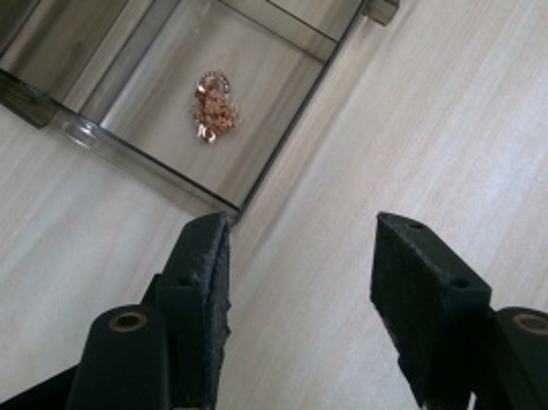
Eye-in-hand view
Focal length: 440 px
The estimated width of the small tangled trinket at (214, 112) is 1.4 centimetres.
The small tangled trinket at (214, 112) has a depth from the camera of 16.9 centimetres.
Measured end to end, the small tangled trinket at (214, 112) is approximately 2.5 centimetres.
